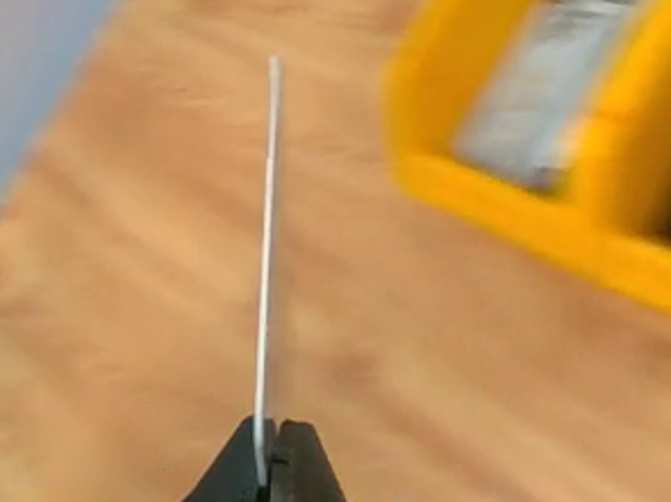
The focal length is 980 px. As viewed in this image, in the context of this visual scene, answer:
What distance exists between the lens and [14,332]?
2.371 feet

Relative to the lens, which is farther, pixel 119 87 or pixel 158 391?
pixel 119 87

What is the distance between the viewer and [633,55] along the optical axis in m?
0.411

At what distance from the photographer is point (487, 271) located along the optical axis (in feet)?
1.656

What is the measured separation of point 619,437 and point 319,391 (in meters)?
0.172

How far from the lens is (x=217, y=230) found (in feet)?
2.083

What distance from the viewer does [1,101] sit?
81.2 cm

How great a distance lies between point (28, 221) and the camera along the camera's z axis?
765 millimetres

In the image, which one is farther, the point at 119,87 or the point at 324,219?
the point at 119,87

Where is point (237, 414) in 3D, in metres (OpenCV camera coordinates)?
(-0.057, 0.097, 0.568)

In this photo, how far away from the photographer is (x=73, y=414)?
0.651 m

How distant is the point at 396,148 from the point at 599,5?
122mm

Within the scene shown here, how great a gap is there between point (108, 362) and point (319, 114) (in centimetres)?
21.7

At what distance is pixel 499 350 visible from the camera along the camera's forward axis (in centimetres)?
48.4

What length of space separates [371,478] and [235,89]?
0.301 metres

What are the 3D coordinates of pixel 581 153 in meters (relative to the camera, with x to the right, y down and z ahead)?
(0.102, -0.040, 0.412)

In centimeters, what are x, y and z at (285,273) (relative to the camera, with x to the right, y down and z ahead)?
(-3.0, 1.4, 58.5)

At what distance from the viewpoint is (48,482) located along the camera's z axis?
0.643 metres

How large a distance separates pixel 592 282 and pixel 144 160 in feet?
1.187

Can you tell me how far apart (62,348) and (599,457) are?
0.401 meters
